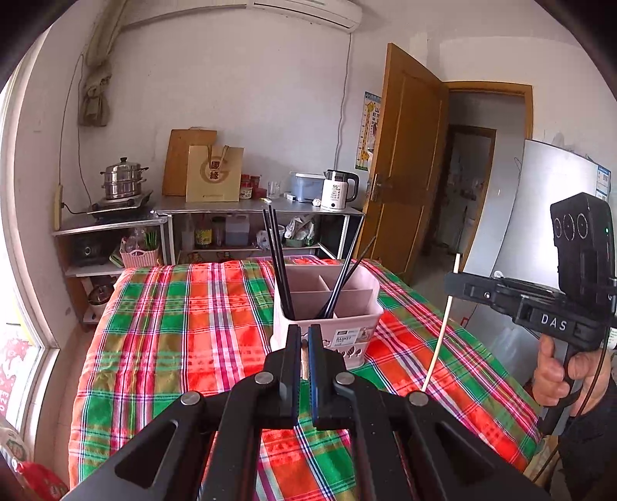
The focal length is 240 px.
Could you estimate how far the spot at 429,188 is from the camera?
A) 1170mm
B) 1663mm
B)
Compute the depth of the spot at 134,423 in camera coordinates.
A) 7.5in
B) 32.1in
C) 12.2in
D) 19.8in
A)
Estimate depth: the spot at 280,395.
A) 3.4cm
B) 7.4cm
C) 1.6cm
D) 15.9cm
B)
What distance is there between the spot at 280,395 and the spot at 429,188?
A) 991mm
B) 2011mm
B)
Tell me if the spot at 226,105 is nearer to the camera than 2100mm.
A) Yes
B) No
A)
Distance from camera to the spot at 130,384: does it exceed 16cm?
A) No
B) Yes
B)
